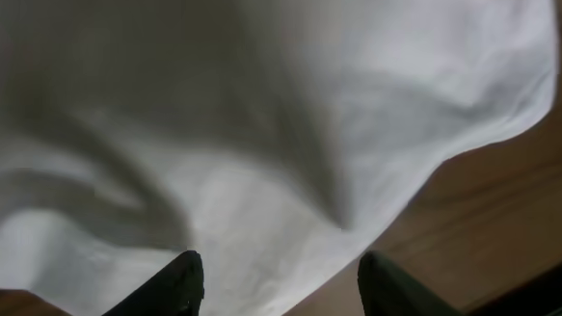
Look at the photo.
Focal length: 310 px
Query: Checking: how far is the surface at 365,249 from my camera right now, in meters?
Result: 0.145
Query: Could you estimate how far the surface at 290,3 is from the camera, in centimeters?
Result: 7.9
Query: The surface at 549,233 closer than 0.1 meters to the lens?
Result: no
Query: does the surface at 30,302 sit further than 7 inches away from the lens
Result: no
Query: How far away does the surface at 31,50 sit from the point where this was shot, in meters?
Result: 0.070
